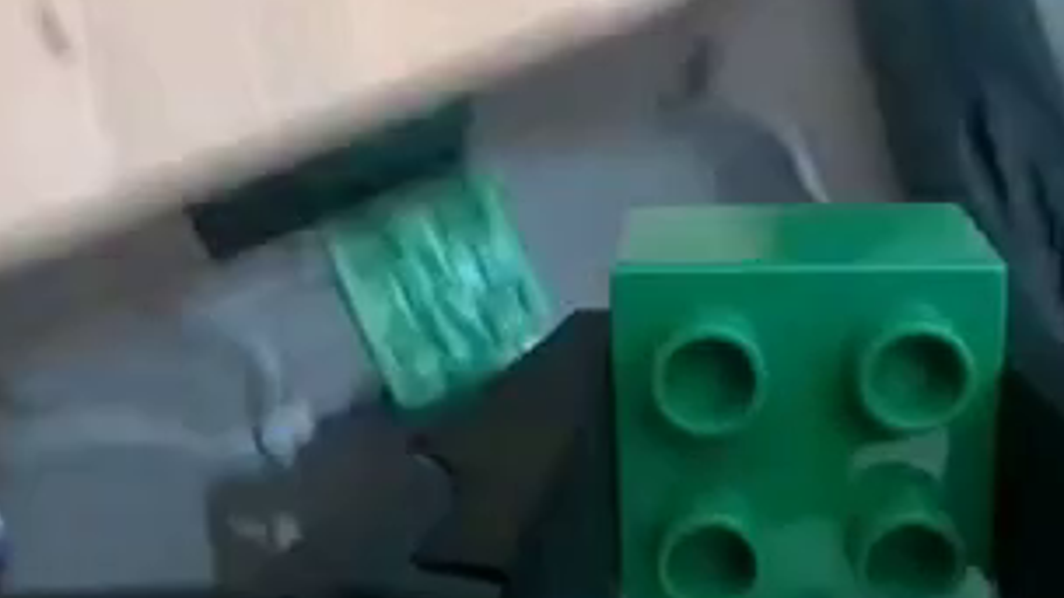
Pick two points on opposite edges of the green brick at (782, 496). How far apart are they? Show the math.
Real size ≈ 2.9 cm
Edge pixels: (621, 496), (992, 496)
Size in pixels = 992 - 621 = 371 px
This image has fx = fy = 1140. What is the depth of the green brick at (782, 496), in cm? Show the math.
Distance = focal length * real size / size in pixels = 1140 * 2.9 / 371 = 8.9 cm
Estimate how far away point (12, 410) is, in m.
0.197
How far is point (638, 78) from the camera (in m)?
0.246
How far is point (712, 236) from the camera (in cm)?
9.3
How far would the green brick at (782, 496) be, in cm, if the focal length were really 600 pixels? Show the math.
Distance = focal length * real size / size in pixels = 600 * 2.9 / 371 = 4.7 cm
